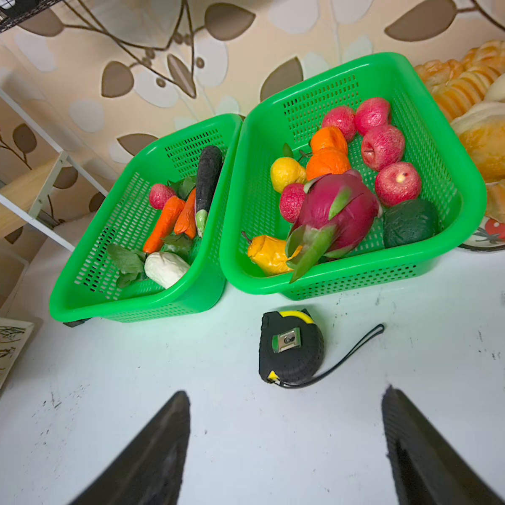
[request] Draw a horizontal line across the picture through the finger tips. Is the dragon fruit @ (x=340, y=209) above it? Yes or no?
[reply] Yes.
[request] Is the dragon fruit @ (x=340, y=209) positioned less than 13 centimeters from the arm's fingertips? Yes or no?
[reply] No
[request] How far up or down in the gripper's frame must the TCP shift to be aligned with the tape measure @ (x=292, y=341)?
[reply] The gripper should go 5.0 inches down.
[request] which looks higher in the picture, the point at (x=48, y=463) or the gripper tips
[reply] In the picture, the gripper tips appear higher than the point at (x=48, y=463).
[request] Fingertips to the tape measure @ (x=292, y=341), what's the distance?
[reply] 8.0 inches away.
